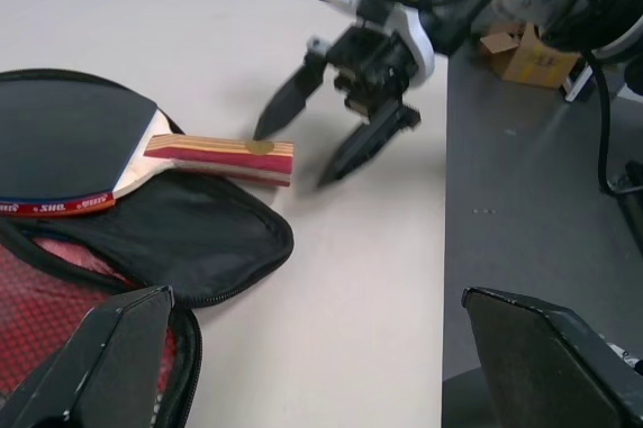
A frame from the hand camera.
Input: From end to end, how long is the wooden paddle handle?
A. 3.9 inches
B. 6.0 inches
Output: A
Input: How much jaw opening does the wooden paddle handle require?
A. 9.8 inches
B. 4.5 inches
C. 2.1 inches
D. 1.0 inches
Output: D
